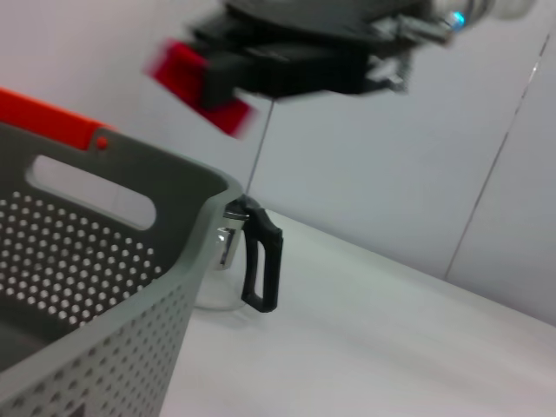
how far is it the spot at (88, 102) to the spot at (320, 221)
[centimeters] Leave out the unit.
52.6
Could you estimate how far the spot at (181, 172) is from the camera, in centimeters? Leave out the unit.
36.7
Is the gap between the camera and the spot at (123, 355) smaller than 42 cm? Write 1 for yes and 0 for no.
1
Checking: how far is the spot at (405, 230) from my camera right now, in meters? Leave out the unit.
0.923
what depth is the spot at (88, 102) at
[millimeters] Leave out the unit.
538
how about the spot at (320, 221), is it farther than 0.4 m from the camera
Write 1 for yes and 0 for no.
1
